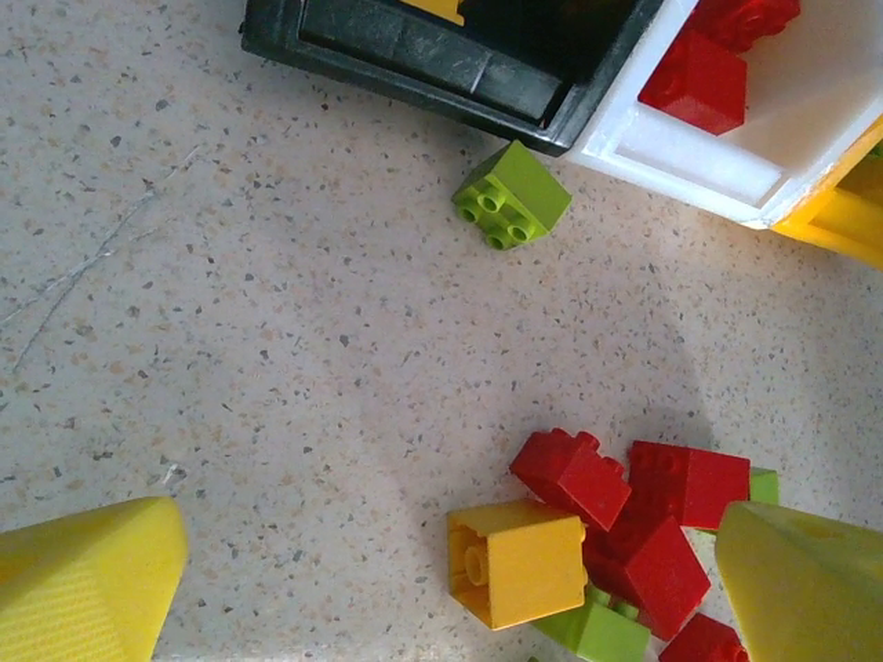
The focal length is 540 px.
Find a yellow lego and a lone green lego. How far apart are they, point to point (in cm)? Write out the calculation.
Yellow lego: at (518, 563), depth ~ 18.0 cm
Lone green lego: at (512, 196), depth ~ 19.1 cm
Difference across the image ~ 12.6 cm
Depth difference = 19.1 - 18.0 = 1.1 cm
Straight-line distance = sqrt(difference across the image**2 + depth difference**2) = sqrt(12.6**2 + 1.1**2) = 12.6 cm
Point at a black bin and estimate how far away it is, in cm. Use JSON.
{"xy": [414, 55], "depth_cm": 17.2}
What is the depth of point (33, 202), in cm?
15.6
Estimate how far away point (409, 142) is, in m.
0.209
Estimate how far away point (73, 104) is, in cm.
16.2
